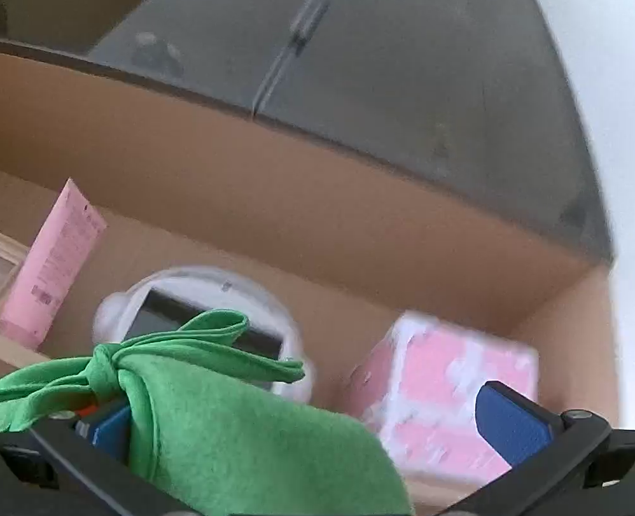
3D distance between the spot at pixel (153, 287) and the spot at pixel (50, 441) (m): 0.407
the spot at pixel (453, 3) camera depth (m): 0.751
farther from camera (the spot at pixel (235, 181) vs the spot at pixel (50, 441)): spot at pixel (235, 181)
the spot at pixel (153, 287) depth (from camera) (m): 0.460
